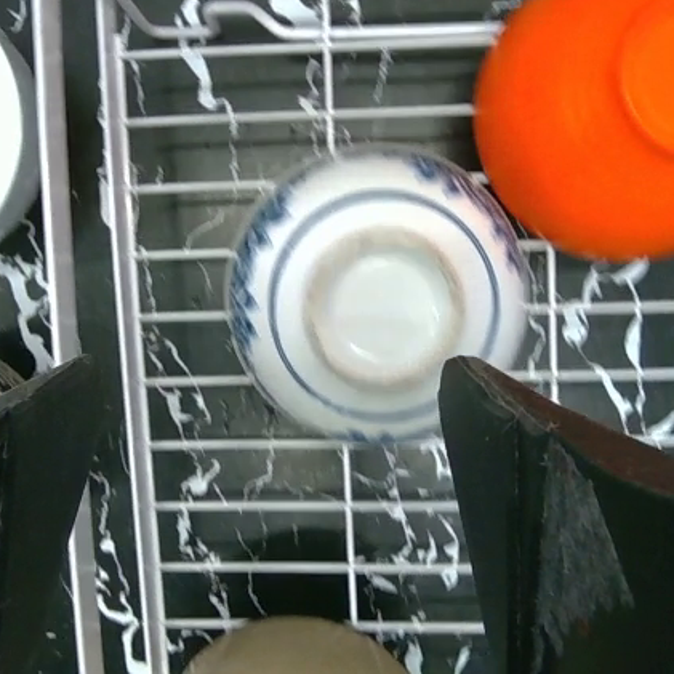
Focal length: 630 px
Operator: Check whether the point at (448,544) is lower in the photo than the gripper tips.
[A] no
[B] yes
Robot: B
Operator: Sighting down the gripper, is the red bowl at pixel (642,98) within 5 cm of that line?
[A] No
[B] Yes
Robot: A
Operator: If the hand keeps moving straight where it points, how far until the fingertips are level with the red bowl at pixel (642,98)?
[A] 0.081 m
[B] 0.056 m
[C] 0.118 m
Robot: A
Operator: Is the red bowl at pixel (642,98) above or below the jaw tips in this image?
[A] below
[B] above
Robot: B
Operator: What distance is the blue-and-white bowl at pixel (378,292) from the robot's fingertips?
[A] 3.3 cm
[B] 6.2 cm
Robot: B
